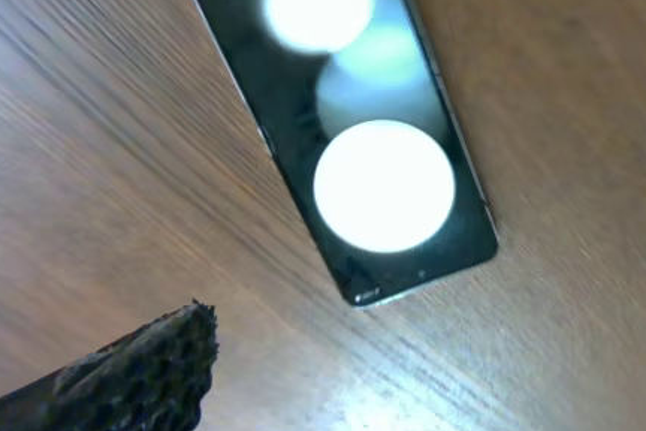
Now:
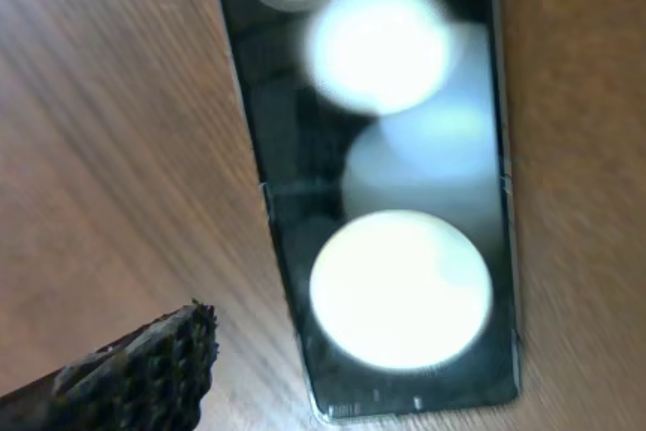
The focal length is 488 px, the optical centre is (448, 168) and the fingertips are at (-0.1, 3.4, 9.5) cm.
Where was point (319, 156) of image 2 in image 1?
[294, 95]
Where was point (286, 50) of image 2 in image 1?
[251, 22]
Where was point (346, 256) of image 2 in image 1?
[335, 168]
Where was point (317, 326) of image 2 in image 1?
[328, 229]
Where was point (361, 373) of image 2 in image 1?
[372, 261]
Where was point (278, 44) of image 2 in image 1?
[244, 19]
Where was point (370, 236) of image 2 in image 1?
[350, 145]
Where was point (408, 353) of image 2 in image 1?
[404, 235]
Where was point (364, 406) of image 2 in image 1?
[382, 288]
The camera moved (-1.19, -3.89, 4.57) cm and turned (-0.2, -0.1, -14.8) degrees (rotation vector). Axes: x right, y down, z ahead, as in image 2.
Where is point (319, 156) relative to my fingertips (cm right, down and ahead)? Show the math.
Same point in image 1: (294, 95)
Lens distortion: small
Corrected for the turn = (294, 95) rotated by (0.2, 0.1, 14.8) degrees = (319, 56)
Disparity in y = 56 − 156 = -100 px
Pixels from centre = 56 − 168 = -112 px
Depth = (focal length × move down − pixels from centre × move ahead) / disparity = (488 × (-3.89) − (-112) × 4.57) / (-100) = (-1898.32 − (-511.84)) / (-100) = -1386.48 / (-100) = 13.9 cm
Right of the camera = (x − centre x) × depth / focal length = (319 − 448) × 13.9 / 488 = -3.7 cm
Down from the camera = (y − centre y) × depth / focal length = (156 − 168) × 13.9 / 488 = -0.3 cm
Offset = (right, down, depth) − fingertips = (-3.7, -0.3, 13.9) − (-0.1, 3.4, 9.5) = (-3.6, -3.7, 4.4) cm
Between the fingers? no
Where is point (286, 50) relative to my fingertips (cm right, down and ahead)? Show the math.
Same point in image 1: (251, 22)
Lens distortion: small
Corrected for the turn = (251, 22) rotated by (0.2, 0.1, 14.8) degrees = (296, -25)
Disparity in y = -25 − 50 = -75 px
Pixels from centre = -25 − 168 = -193 px
Depth = (focal length × move down − pixels from centre × move ahead) / disparity = (488 × (-3.89) − (-193) × 4.57) / (-75) = (-1898.32 − (-882.01)) / (-75) = -1016.31 / (-75) = 13.6 cm
Right of the camera = (x − centre x) × depth / focal length = (286 − 448) × 13.6 / 488 = -4.5 cm
Down from the camera = (y − centre y) × depth / focal length = (50 − 168) × 13.6 / 488 = -3.3 cm
Offset = (right, down, depth) − fingertips = (-4.5, -3.3, 13.6) − (-0.1, 3.4, 9.5) = (-4.4, -6.7, 4.1) cm
Between the fingers? no
